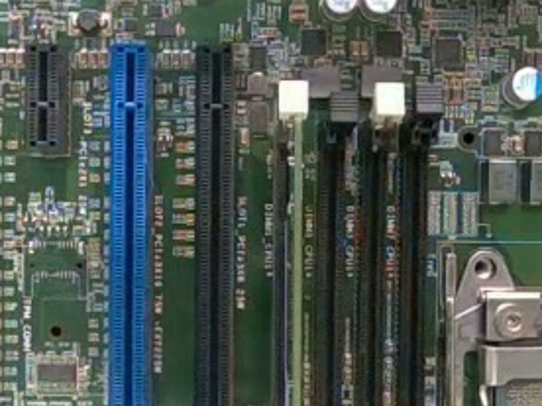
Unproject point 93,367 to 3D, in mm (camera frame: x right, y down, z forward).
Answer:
(-45, 42, 193)

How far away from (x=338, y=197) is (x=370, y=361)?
1.66 inches

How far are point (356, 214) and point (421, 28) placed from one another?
5.0cm

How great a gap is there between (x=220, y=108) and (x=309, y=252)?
1.65 inches

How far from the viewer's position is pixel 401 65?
19.7 cm

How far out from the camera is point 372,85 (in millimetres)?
195

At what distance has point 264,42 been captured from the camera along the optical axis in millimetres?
196

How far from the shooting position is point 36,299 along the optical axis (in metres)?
0.193

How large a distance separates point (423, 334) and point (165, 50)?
96 mm

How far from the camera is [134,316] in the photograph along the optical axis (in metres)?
0.187

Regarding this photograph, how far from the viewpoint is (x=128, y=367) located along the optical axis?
186 mm

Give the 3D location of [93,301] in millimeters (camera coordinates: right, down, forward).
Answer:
(-45, 25, 194)

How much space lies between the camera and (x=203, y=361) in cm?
19.1

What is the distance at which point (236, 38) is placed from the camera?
0.196m

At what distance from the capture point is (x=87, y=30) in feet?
0.639

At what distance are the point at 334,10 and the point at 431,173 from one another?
0.154ft

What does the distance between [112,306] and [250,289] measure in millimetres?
34

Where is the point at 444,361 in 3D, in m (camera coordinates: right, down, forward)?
(0.044, 0.040, 0.194)
